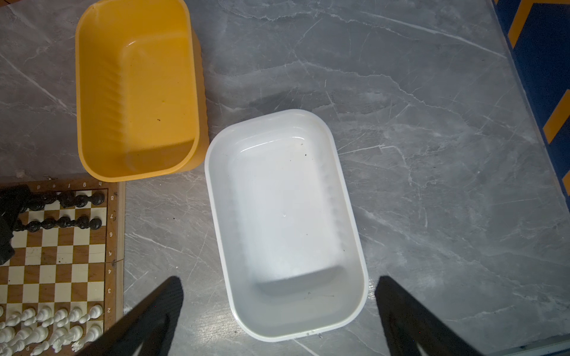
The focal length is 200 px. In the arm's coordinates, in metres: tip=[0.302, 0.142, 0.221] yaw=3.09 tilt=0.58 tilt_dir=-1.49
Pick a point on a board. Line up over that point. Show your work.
Board: pixel (64, 268)
Going straight down, the gripper lands at: (288, 222)
Offset right in the image ≈ -0.335 m
Offset up in the image ≈ -0.061 m
Image right, in the arm's axes = (cos(yaw), sin(yaw)) = (cos(3.09), sin(3.09)) = (-0.999, 0.052)
Image up, in the arm's axes = (-sin(yaw), cos(yaw)) = (-0.052, -0.999)
Move = offset right × image right + offset up × image up = -0.335 × (-0.999, 0.052) + (-0.061) × (-0.052, -0.999) = (0.338, 0.044) m
Goal = tip + move = (0.302, 0.142) + (0.338, 0.044) = (0.640, 0.186) m
Distance to move = √(0.338² + 0.044²) = 0.341 m
Lined up to begin with (within 0.02 m)? 0.341 ≥ 0.02, so no
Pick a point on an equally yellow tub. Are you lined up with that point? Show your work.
Equally yellow tub: pixel (141, 97)
Going straight down, the gripper lands at: (288, 222)
Offset right in the image ≈ -0.241 m
Offset up in the image ≈ 0.193 m
Image right, in the arm's axes = (cos(yaw), sin(yaw)) = (cos(3.09), sin(3.09)) = (-0.999, 0.052)
Image up, in the arm's axes = (-sin(yaw), cos(yaw)) = (-0.052, -0.999)
Move = offset right × image right + offset up × image up = -0.241 × (-0.999, 0.052) + 0.193 × (-0.052, -0.999) = (0.231, -0.205) m
Goal = tip + move = (0.302, 0.142) + (0.231, -0.205) = (0.533, -0.063) m
Distance to move = √(0.231² + (-0.205)²) = 0.309 m
Lined up (within 0.02 m)? 0.309 ≥ 0.02, so no
